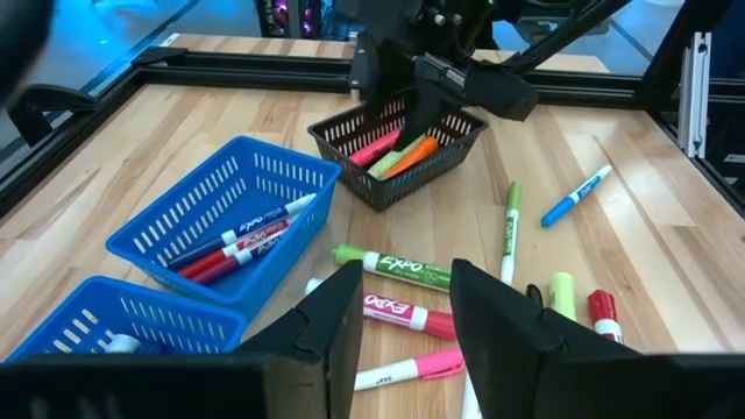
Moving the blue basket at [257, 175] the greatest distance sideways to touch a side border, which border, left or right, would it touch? right
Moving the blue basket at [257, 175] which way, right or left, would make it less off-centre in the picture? right
